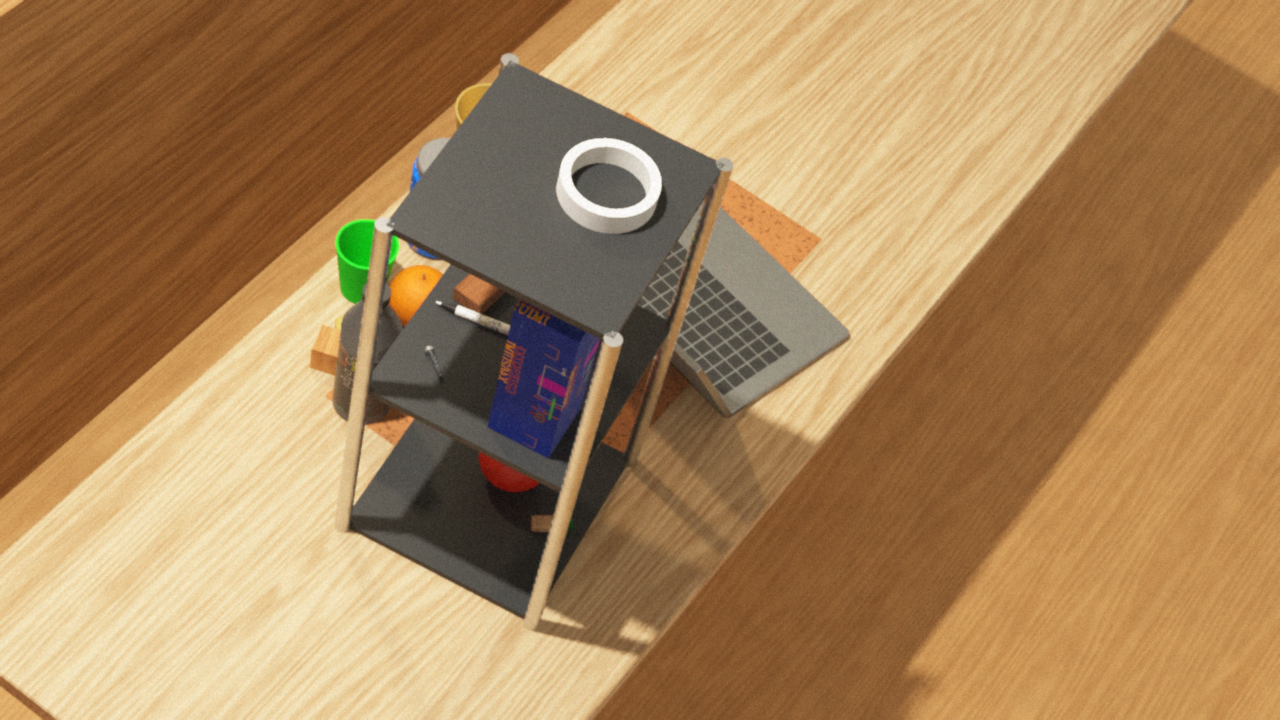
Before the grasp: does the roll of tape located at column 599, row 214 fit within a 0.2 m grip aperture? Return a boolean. True
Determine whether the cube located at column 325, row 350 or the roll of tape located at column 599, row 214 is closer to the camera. roll of tape
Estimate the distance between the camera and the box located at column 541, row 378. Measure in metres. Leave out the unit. 2.12
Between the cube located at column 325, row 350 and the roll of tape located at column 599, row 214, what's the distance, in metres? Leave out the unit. 0.59
